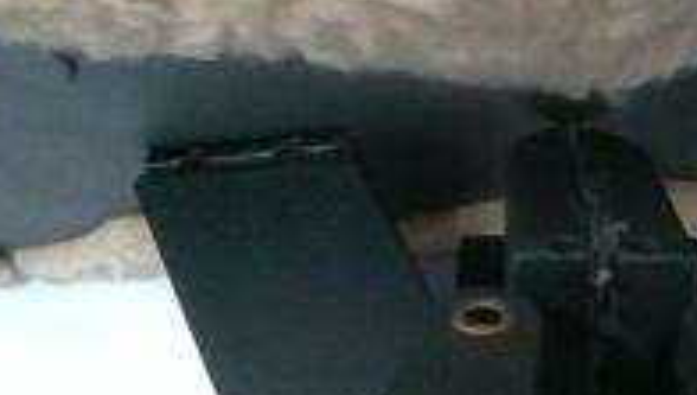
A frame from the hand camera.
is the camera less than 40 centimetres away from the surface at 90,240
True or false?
True
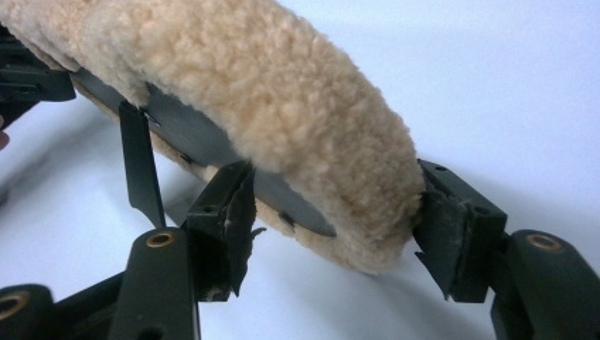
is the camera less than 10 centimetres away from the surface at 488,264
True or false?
True
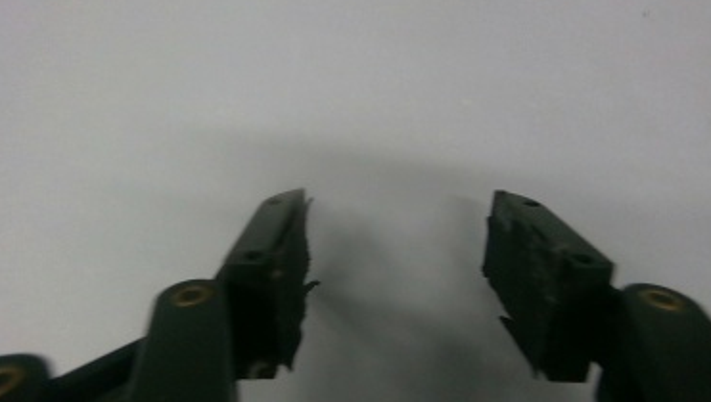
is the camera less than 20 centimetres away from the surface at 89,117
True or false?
True
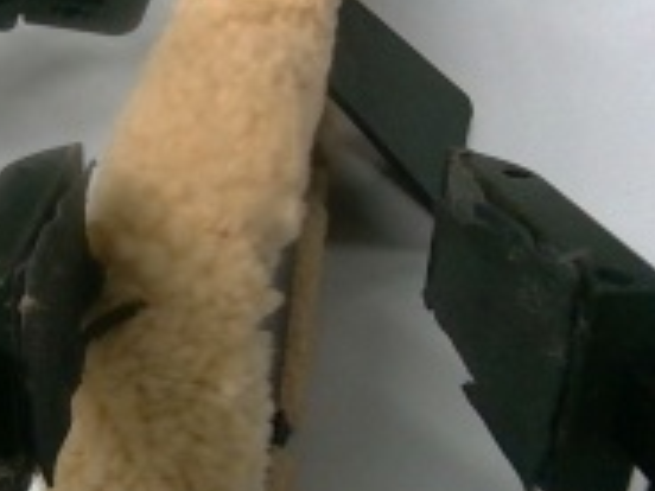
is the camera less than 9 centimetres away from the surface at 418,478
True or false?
False
